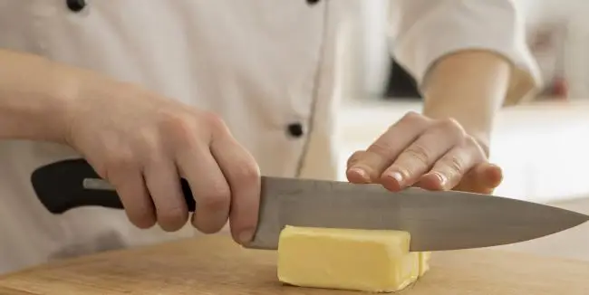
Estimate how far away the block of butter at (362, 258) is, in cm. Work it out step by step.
Endpoints: (277, 259), (429, 266)
Actual span ≈ 8.6 cm
Span in the image = √((429 - 277)² + (266 - 259)²) = 152 px
Focal length ≈ 1380 px
Depth = focal length × actual span / span in the image = 1380 × 8.6 / 152 = 78.1 cm
